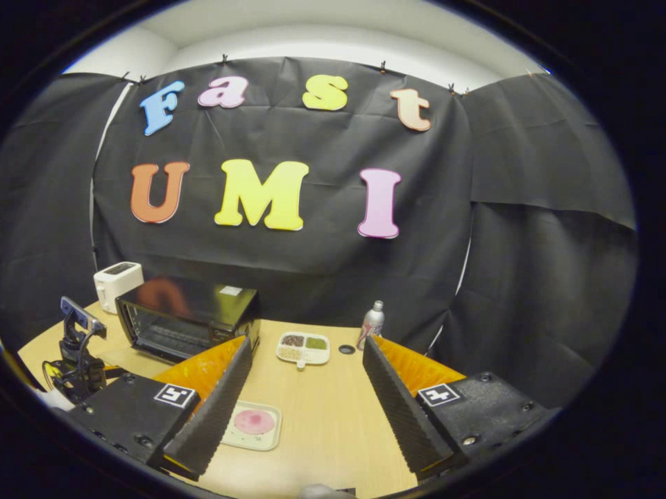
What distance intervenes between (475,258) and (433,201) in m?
0.307

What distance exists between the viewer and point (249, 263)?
2.625 ft

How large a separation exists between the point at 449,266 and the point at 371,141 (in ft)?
2.135

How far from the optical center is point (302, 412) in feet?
1.170

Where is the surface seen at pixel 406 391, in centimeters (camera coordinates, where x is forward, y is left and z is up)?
(7.5, -3.6, -7.1)

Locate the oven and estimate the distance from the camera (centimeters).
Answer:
[184, 315], 37.4 centimeters

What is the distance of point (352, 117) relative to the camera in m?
0.769

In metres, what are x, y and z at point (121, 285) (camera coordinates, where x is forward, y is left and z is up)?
(0.489, 0.724, -0.141)

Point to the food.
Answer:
[254, 421]

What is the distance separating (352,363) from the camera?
568 millimetres

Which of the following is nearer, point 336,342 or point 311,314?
point 336,342

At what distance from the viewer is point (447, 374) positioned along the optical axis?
8.5 centimetres

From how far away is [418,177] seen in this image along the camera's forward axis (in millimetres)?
790

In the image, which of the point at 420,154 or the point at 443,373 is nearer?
the point at 443,373

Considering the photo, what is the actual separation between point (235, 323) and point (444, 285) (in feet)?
2.641

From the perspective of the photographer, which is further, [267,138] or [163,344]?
[267,138]

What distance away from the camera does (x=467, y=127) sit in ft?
2.450

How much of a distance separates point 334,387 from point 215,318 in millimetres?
352

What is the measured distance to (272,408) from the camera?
13.98 inches
